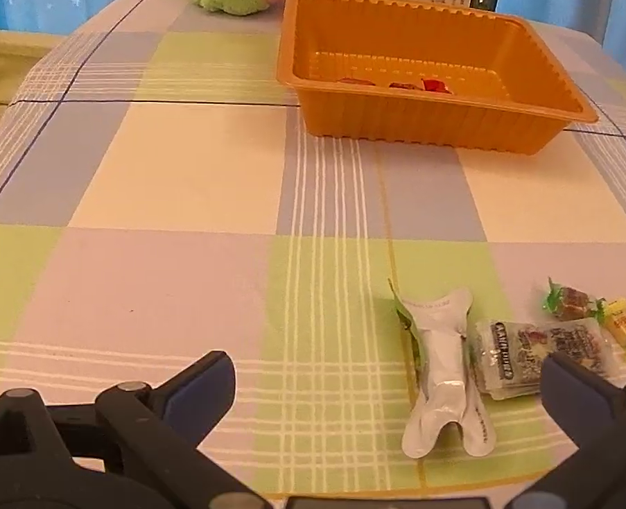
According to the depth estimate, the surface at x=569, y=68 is 62.8 cm from the camera.
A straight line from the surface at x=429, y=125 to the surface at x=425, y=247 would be 12.6 cm long.
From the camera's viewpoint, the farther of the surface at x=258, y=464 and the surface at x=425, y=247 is the surface at x=425, y=247.
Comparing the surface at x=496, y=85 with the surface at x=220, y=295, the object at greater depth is the surface at x=496, y=85.
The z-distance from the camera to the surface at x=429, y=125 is 41.6 cm.
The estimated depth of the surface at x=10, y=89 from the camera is 108.5 cm.
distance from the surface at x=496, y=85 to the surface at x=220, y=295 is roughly 40.3 cm
